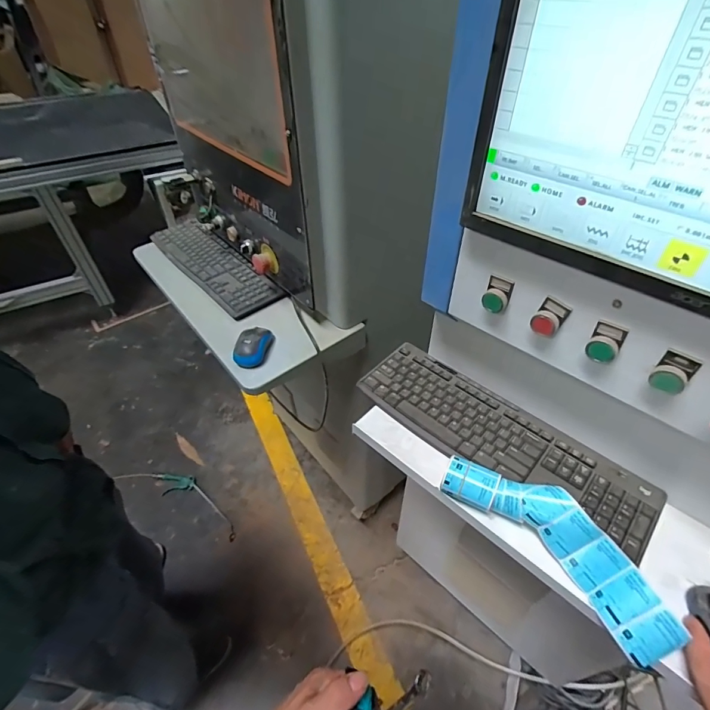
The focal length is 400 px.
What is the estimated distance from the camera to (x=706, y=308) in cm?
34.6

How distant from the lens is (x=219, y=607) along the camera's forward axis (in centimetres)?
138.1

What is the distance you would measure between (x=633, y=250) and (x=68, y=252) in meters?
2.584

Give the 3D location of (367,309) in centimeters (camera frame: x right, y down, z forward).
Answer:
(2.5, -8.9, 79.0)

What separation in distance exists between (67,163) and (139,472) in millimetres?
1714

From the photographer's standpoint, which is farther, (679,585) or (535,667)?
(535,667)

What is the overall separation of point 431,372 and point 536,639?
41.38 inches

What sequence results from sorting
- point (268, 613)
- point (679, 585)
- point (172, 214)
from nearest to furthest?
point (679, 585), point (268, 613), point (172, 214)

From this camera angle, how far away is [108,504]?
63.6cm

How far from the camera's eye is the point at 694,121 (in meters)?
0.293

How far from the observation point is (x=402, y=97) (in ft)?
1.944

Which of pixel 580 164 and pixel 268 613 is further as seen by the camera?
pixel 268 613

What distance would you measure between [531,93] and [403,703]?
1.904 feet

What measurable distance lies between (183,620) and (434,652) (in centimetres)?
82.5

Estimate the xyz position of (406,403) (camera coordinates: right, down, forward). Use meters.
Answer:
(0.083, 0.078, 0.650)

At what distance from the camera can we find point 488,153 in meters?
0.409

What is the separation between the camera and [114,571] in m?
0.681

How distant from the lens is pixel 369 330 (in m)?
0.822

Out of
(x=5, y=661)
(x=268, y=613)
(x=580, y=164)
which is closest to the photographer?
(x=5, y=661)

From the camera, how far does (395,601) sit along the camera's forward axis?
4.490 feet

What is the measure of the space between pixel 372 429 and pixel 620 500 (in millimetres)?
346

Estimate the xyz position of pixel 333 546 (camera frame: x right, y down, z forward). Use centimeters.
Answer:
(-7.9, 71.5, 150.7)

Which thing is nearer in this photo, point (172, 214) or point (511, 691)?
point (511, 691)
